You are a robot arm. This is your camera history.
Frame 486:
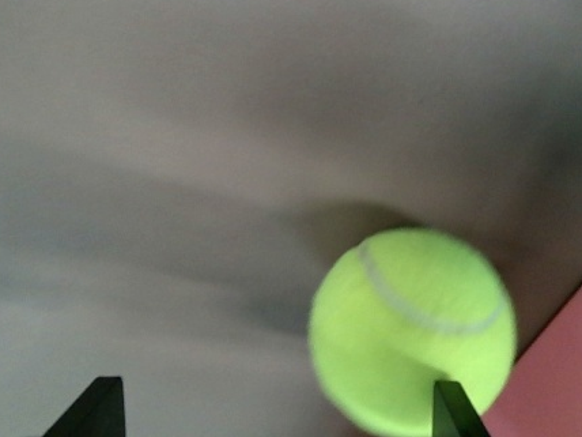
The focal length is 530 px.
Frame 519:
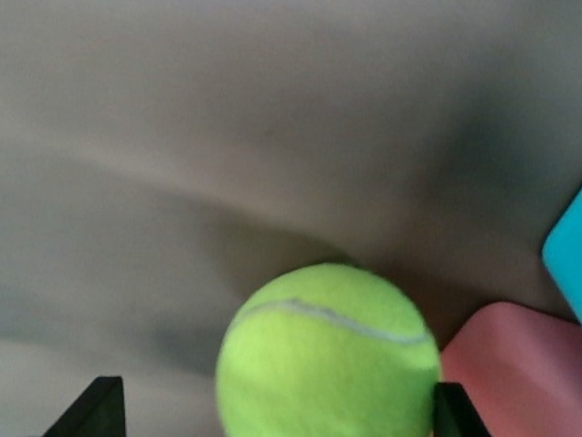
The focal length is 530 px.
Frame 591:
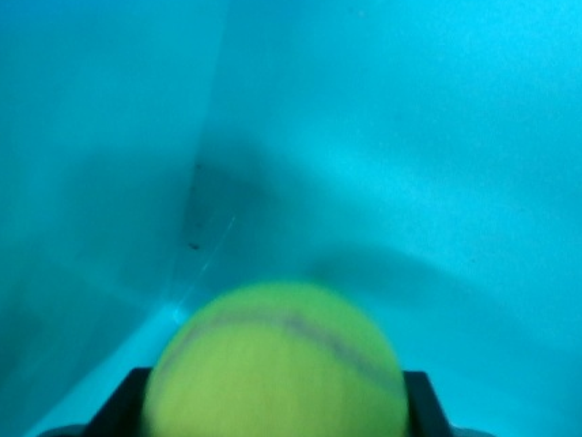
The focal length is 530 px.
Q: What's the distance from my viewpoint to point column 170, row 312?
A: 0.236 m
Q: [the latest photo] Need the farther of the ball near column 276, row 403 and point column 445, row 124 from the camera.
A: point column 445, row 124
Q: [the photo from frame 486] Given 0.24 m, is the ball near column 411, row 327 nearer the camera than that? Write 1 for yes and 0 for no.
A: 1
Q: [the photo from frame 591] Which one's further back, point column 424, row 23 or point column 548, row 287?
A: point column 548, row 287
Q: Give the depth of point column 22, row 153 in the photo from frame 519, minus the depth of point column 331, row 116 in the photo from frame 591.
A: -0.045 m
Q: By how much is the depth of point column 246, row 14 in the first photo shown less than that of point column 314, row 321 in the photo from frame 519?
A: 0.023 m
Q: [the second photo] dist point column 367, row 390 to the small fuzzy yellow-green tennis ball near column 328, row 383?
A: 0.010 m
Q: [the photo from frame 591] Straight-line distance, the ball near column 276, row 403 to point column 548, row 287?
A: 0.106 m
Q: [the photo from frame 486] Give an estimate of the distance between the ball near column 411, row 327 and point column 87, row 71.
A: 0.098 m
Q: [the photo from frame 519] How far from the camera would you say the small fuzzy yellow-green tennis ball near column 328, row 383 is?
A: 0.132 m
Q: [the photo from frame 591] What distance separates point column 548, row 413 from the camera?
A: 0.209 m
